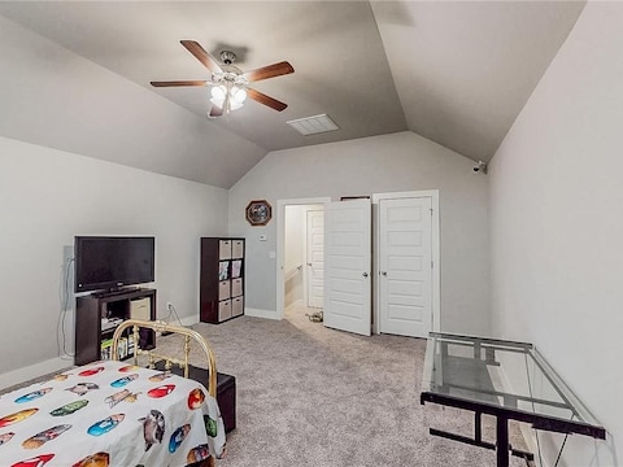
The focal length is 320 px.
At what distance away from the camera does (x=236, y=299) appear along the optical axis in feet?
18.1

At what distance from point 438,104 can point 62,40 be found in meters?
3.14

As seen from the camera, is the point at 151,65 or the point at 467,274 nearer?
the point at 151,65

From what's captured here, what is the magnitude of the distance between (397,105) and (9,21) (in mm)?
3446

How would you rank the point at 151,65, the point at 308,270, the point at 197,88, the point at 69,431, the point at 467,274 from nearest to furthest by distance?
the point at 69,431 < the point at 151,65 < the point at 197,88 < the point at 467,274 < the point at 308,270

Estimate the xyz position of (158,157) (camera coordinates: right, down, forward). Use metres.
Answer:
(-2.10, -1.04, 4.18)

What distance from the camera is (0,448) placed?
1124 millimetres

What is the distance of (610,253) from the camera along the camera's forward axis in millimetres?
1127

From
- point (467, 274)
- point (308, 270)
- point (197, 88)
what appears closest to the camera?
point (197, 88)

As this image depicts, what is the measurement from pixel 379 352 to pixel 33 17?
4.47m

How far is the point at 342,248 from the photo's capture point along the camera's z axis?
16.2ft

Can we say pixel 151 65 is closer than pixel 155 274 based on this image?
Yes

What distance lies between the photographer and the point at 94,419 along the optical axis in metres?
1.35

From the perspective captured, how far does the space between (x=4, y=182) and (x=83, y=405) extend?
261 cm

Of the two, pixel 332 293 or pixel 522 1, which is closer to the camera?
pixel 522 1

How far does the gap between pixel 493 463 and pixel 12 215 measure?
4402 millimetres

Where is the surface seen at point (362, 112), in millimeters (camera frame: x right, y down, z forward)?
(586, -1436, 3813)

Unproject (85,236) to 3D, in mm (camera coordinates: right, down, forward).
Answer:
(-2522, 35, 3325)

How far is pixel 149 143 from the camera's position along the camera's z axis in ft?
12.7

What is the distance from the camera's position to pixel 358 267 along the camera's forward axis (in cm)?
476

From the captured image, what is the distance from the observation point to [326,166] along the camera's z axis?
5180 mm

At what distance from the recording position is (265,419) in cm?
243

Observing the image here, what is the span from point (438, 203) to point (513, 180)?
1.79m
